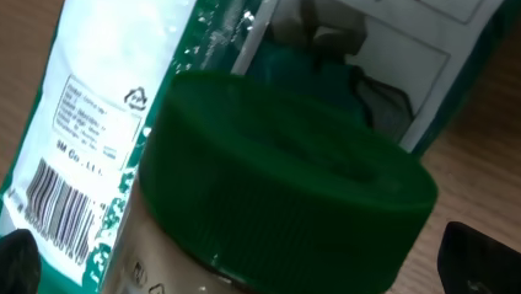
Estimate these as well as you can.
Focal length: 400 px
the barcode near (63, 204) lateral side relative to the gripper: Left
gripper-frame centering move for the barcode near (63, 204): Left by 6.7 cm and down by 2.6 cm
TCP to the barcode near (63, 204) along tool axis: 5.7 cm
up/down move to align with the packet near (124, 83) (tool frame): Up by 2.4 cm
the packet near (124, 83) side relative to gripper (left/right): Left
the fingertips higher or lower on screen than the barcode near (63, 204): Lower
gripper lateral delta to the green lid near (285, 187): Right by 0.9 cm
